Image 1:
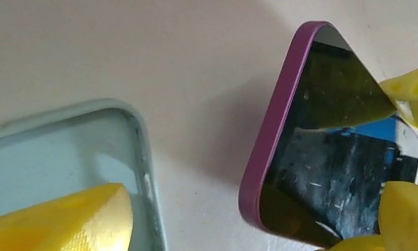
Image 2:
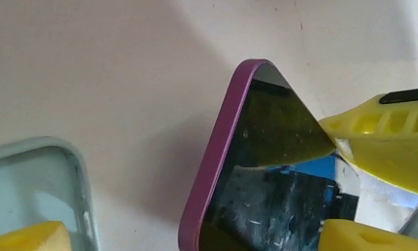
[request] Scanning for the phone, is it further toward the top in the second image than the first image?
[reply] no
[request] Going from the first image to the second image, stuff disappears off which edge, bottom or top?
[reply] bottom
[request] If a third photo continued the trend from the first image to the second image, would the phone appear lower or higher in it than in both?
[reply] lower
